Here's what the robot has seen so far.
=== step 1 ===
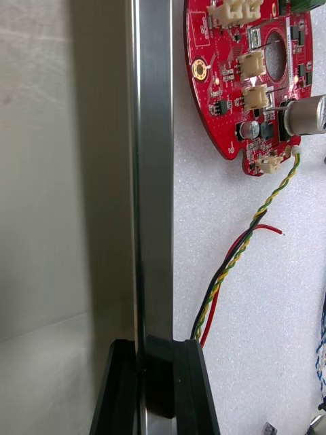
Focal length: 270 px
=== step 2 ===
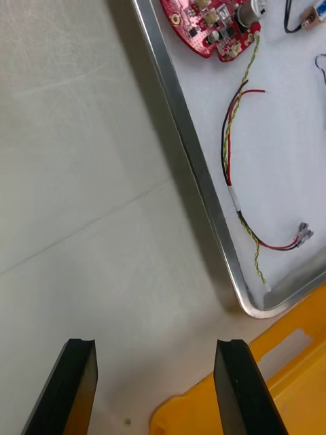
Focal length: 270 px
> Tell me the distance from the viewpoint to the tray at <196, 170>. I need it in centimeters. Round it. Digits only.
21
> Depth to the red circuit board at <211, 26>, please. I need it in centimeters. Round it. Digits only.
20
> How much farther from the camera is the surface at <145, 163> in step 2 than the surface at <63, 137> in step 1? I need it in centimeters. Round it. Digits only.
12
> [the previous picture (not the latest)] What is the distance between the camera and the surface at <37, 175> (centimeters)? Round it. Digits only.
9
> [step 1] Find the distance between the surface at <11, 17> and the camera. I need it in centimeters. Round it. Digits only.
7
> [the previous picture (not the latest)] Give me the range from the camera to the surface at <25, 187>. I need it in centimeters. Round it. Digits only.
8
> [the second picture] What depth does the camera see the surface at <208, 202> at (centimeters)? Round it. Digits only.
22
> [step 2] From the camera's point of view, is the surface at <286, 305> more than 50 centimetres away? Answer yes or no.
no
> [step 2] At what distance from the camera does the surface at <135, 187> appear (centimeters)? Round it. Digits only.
21
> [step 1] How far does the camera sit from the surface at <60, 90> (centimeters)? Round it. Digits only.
8
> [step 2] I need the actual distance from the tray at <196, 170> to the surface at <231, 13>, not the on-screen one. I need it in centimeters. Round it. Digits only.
12
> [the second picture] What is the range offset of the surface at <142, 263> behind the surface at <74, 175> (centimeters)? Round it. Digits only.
3
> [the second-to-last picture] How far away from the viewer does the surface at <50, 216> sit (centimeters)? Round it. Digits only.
9
